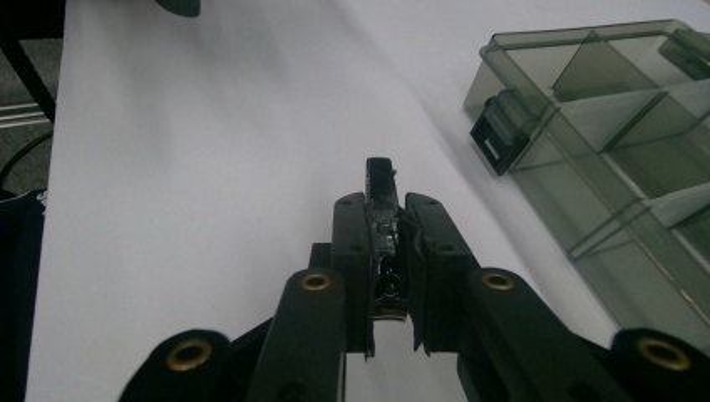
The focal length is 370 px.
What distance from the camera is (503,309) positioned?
0.062m

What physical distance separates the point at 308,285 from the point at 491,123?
0.127m

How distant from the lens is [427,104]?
19.9 centimetres

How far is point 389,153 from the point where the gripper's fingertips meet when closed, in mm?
70

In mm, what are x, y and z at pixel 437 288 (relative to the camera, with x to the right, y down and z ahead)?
(18, 18, 76)

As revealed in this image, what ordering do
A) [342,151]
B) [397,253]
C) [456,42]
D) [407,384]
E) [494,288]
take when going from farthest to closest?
[456,42], [342,151], [407,384], [397,253], [494,288]

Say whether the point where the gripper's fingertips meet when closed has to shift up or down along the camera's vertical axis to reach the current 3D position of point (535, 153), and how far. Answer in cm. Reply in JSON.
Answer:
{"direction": "up", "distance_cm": 2.7}

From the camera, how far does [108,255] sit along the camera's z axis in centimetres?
12.9

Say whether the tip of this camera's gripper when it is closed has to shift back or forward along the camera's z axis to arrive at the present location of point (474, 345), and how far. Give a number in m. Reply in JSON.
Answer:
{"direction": "back", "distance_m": 0.043}

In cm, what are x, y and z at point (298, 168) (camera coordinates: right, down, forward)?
(-2.5, -1.5, 16.3)

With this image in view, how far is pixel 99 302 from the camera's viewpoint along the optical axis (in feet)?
0.394

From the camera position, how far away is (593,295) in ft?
0.475

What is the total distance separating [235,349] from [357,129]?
135 mm

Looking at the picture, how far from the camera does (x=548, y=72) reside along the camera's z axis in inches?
7.87

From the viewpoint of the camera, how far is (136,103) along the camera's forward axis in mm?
173

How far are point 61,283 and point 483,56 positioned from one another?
0.192 m

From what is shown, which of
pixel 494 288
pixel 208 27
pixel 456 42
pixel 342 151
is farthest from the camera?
pixel 456 42

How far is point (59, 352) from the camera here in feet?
0.363

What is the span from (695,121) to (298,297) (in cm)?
18.4

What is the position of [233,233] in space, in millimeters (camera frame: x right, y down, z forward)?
(-47, 13, 141)

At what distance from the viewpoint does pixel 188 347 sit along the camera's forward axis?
0.191 ft

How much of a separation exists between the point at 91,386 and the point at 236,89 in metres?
0.138

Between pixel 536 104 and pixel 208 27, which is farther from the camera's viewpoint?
pixel 208 27

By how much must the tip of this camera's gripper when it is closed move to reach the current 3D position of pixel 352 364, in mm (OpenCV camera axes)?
(-9, 47, 7)

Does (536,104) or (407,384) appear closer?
(407,384)

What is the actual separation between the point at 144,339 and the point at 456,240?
10.2 cm

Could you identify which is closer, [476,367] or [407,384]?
[476,367]
